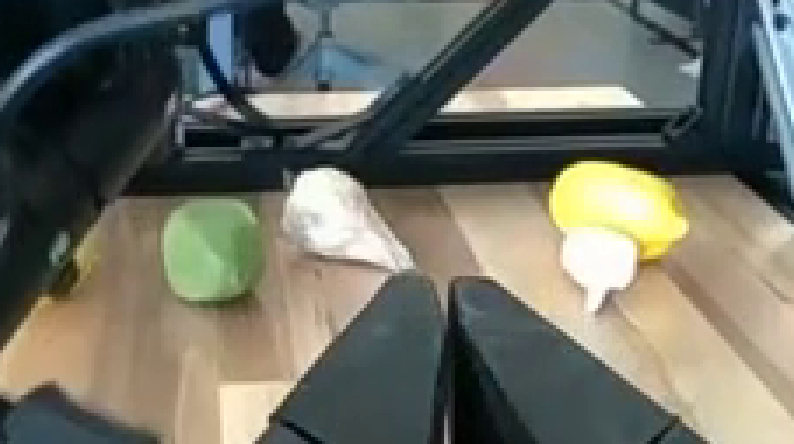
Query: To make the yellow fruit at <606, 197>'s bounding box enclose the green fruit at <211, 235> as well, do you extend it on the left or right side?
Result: Left
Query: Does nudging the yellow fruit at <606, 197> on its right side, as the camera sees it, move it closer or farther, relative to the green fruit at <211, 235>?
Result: Closer
